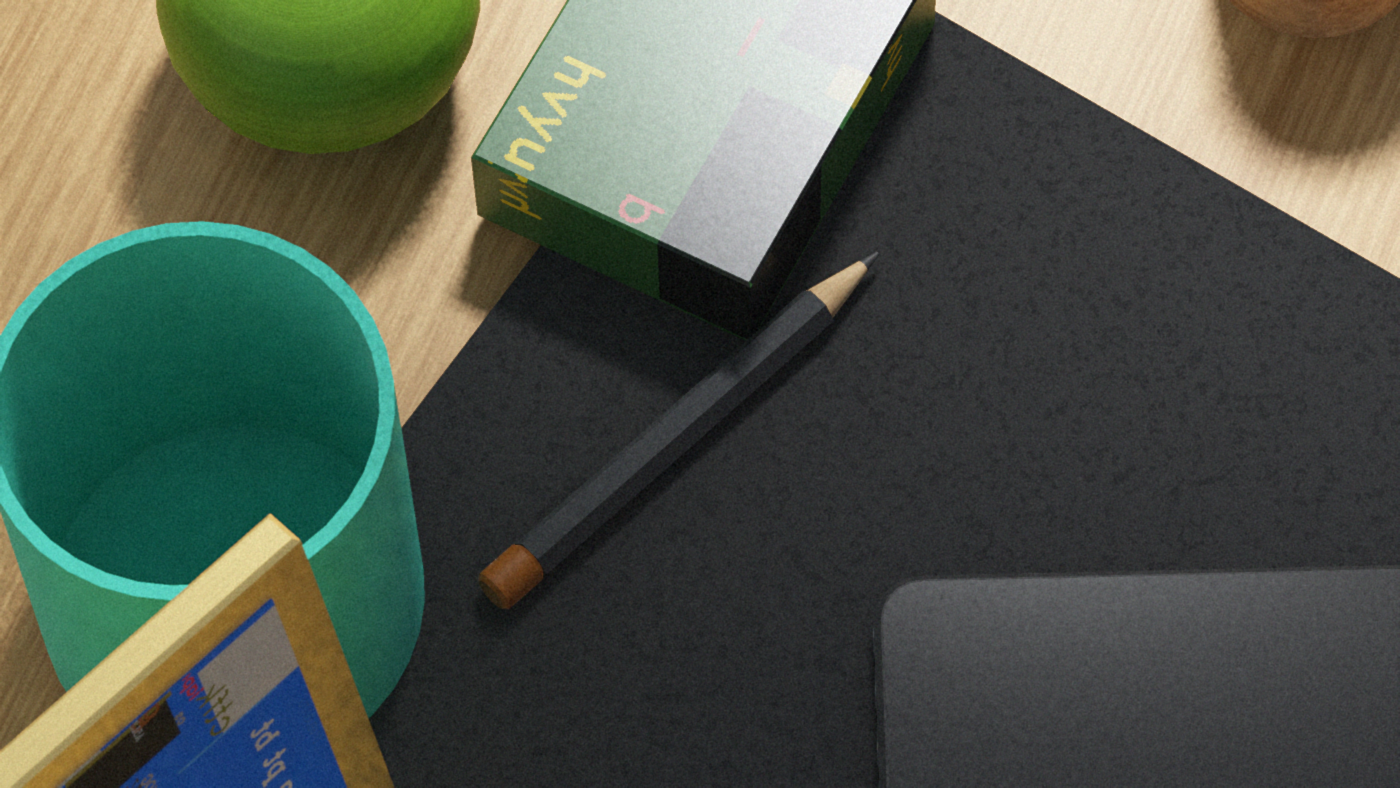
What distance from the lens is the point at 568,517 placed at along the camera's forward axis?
1.093 metres

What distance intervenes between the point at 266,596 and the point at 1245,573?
28.3 cm

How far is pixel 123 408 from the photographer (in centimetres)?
108.4

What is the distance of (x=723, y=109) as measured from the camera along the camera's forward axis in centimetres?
111.2

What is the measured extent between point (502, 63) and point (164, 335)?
0.127m

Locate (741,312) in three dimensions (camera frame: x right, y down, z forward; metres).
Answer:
(0.009, -0.018, 1.108)

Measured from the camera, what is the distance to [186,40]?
1104 millimetres

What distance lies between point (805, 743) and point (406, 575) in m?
0.093

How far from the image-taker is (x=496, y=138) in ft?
3.639

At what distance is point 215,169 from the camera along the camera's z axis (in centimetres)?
114.3

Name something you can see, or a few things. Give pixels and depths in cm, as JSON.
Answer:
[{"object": "pencil", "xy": [667, 438], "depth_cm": 110.1}]

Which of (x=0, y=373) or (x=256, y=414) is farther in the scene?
(x=256, y=414)

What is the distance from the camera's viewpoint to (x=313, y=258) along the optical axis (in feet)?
3.356

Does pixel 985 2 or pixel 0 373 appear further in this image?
pixel 985 2

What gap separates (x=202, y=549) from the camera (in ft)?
3.598

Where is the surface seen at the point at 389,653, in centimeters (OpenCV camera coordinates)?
(-6.5, 5.4, 107.1)

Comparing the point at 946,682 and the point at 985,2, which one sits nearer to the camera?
the point at 946,682

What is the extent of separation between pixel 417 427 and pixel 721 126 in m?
0.092
